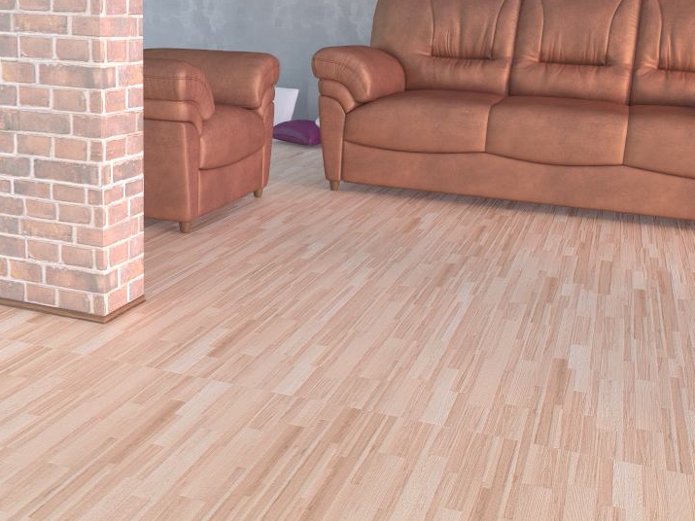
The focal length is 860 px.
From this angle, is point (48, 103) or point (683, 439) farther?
point (48, 103)

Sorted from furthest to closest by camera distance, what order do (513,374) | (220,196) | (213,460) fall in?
1. (220,196)
2. (513,374)
3. (213,460)

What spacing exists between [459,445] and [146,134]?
176cm

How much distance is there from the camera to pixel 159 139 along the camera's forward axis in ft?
9.76

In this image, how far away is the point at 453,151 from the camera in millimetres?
3762

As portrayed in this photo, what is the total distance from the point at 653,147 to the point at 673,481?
2.16 m

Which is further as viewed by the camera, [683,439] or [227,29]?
[227,29]

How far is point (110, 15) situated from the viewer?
2.04 metres

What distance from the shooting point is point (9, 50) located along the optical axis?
2101mm

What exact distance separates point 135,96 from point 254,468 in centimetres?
109

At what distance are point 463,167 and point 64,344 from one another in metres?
2.17

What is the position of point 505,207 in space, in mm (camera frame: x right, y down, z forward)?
(699, -236, 3848)

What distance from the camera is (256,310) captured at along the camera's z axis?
2.38 m

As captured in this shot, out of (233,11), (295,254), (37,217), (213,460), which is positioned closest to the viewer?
(213,460)

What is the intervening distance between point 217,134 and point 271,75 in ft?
1.93

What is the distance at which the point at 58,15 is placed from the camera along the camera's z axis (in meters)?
2.03

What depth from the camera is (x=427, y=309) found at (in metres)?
2.47

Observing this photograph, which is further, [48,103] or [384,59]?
[384,59]

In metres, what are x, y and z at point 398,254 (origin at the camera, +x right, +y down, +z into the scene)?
(0.17, -0.02, 3.02)

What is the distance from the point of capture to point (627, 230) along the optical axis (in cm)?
354

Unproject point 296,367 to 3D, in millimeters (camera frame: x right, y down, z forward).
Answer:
(-119, 250, 2022)

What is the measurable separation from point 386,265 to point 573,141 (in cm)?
119

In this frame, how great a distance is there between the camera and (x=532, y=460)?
168 cm
